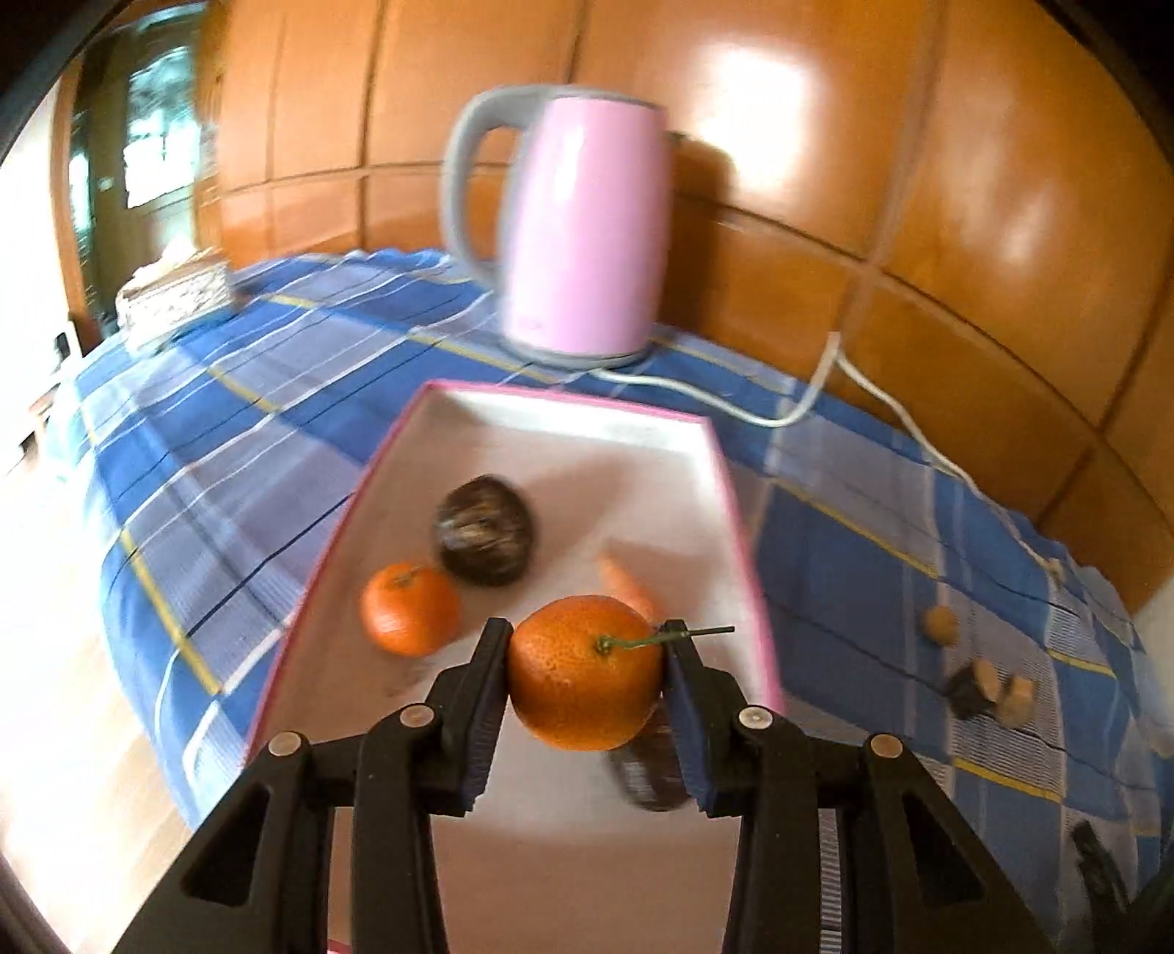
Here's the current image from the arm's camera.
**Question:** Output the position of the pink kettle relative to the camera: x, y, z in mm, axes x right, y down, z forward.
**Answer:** [4, -215, 293]

